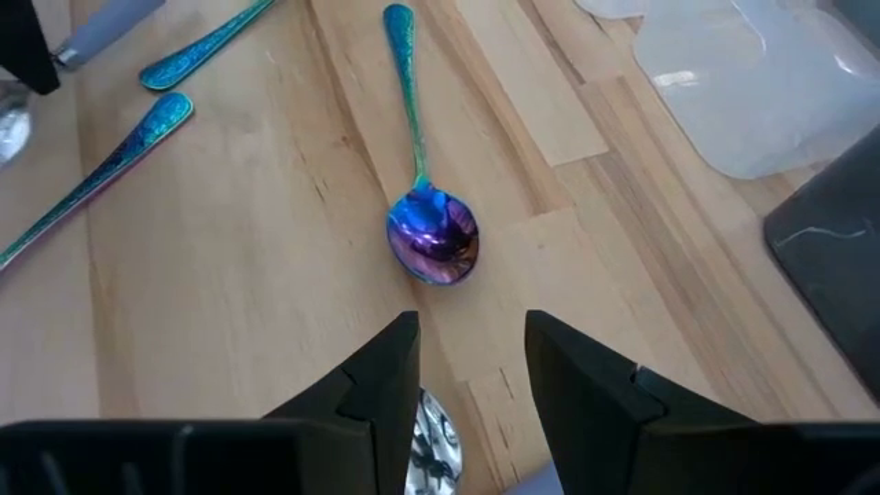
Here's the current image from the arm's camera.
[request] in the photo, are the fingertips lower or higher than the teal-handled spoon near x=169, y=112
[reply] The fingertips are lower in the photo.
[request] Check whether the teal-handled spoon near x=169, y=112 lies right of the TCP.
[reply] No
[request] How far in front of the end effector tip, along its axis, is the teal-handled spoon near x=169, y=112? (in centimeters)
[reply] 15.1 cm along the approach axis.
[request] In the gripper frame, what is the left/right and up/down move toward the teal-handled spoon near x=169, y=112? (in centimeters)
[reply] You'd move 15.3 cm left and 4.2 cm up.
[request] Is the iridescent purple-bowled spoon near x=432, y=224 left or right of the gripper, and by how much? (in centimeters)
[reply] Approximately 1.3 cm left.
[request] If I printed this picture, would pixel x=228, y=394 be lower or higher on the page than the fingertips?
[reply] Pixel x=228, y=394 is lower in the picture.
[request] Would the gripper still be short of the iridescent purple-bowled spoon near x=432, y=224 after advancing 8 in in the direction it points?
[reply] No
